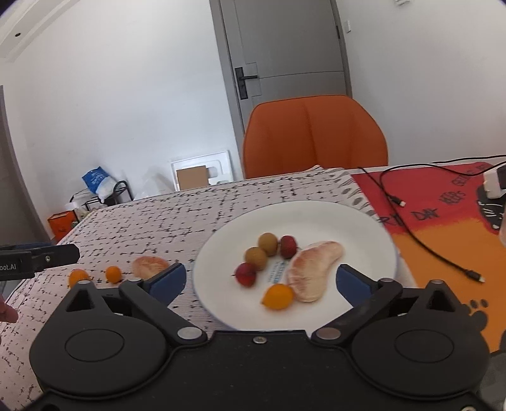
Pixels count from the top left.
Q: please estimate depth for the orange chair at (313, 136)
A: The depth is 752 mm.
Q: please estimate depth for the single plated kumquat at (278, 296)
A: The depth is 200 mm.
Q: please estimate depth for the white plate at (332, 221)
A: The depth is 283 mm.
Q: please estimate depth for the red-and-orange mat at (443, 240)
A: The depth is 244 mm.
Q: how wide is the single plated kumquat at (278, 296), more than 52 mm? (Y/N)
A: N.
